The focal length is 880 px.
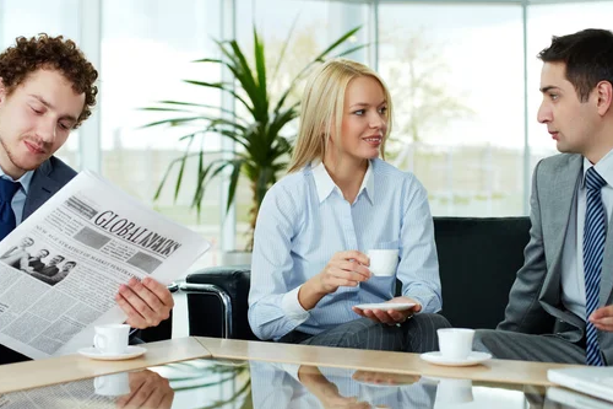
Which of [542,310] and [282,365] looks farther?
[542,310]

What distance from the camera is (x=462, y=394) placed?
1.37 m

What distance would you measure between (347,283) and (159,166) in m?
4.46

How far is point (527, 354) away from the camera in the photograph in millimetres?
2296

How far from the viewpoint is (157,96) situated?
244 inches

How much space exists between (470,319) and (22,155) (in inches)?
59.1

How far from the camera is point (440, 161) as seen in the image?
7.26 m

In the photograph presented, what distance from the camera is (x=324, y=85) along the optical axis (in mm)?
2596

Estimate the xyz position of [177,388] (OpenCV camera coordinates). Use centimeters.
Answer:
(-21, 30, 142)

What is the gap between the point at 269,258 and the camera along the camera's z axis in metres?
2.39

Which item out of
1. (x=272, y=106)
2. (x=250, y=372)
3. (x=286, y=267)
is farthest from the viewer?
(x=272, y=106)

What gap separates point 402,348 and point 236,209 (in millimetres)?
4721

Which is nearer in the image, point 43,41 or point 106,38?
point 43,41

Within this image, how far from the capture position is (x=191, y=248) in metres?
1.88

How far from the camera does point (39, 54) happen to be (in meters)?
2.18

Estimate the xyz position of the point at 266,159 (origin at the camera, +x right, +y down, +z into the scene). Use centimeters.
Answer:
(-22, -25, 493)

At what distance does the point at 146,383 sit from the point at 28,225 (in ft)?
1.45

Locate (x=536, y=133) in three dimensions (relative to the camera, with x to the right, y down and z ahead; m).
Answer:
(1.89, -0.58, 7.23)

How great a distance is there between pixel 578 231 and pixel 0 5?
4.10 m

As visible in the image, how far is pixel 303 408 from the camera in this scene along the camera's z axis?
49.7 inches

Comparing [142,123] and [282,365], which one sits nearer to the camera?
[282,365]

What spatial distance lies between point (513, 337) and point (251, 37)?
479 centimetres

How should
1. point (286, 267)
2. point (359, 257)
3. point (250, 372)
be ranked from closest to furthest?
point (250, 372) < point (359, 257) < point (286, 267)
